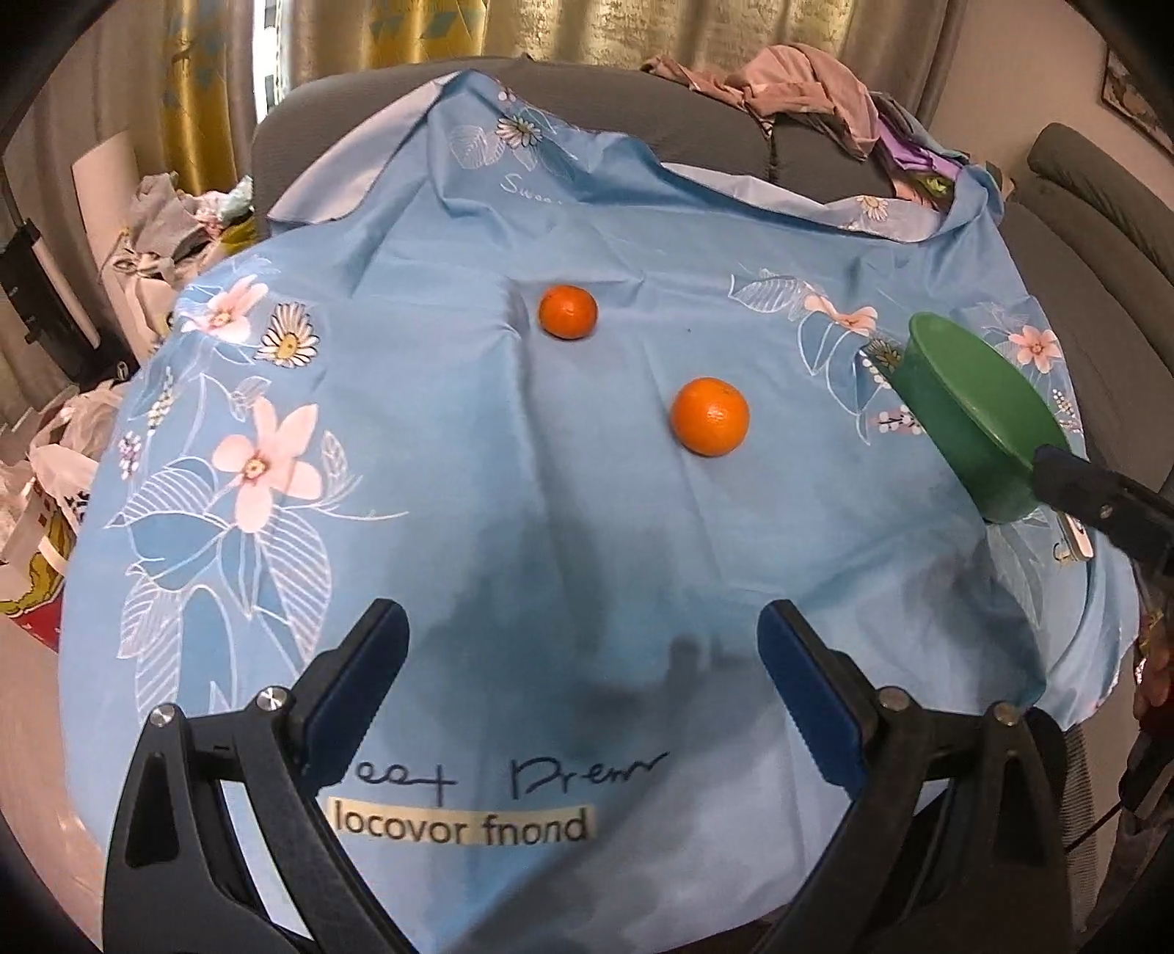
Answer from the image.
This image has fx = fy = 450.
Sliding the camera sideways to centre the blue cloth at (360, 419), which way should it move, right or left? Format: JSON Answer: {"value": "left"}
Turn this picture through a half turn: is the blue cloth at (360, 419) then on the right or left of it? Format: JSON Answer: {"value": "right"}
